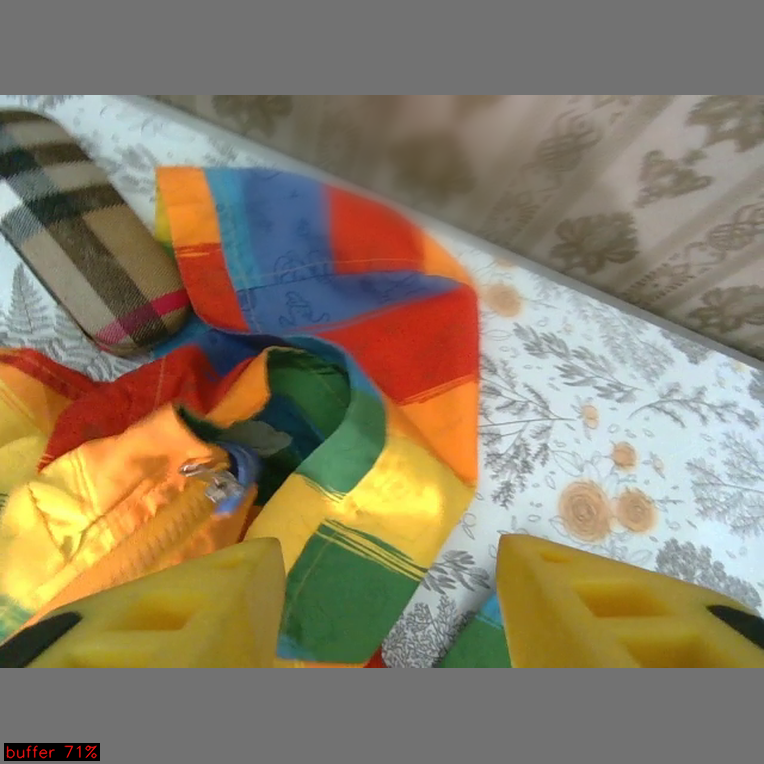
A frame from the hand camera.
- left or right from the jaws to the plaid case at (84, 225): Left.
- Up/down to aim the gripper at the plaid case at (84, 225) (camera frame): Up.
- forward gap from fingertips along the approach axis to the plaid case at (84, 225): 18.6 cm.
